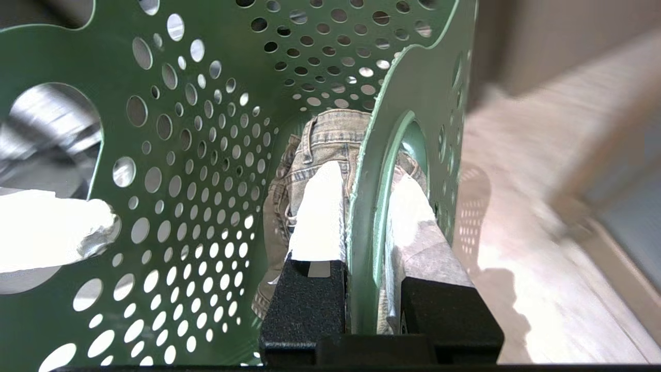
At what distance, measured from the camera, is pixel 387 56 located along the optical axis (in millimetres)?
284

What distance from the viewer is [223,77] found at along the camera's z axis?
0.28m

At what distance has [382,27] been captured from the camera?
0.845 ft

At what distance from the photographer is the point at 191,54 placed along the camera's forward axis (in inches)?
9.40

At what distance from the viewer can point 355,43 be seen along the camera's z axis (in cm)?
27.5

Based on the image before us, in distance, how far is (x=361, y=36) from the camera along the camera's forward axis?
26.8cm

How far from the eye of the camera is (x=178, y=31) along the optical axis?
0.742 ft

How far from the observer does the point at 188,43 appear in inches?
9.23

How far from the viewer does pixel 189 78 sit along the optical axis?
24.4 cm
